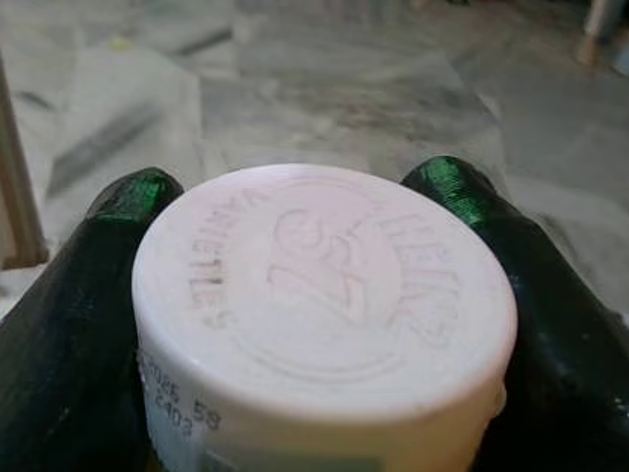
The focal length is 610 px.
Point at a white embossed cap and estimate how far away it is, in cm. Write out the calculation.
Pixel: (325, 321)
Opposite edges: (141, 345), (511, 345)
Size in the image = 511 - 141 = 370 px
Actual size ≈ 3.5 cm
Depth = focal length × actual size / size in the image = 610 × 3.5 / 370 = 5.8 cm
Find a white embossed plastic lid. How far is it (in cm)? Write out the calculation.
Pixel: (312, 291)
Opposite edges: (133, 279), (513, 305)
Size in the image = √((513 - 133)² + (305 - 279)²) = 381 px
Actual size ≈ 3.8 cm
Depth = focal length × actual size / size in the image = 610 × 3.8 / 381 = 6.1 cm
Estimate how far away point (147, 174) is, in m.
0.092
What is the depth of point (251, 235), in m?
0.064
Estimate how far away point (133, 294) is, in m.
0.060
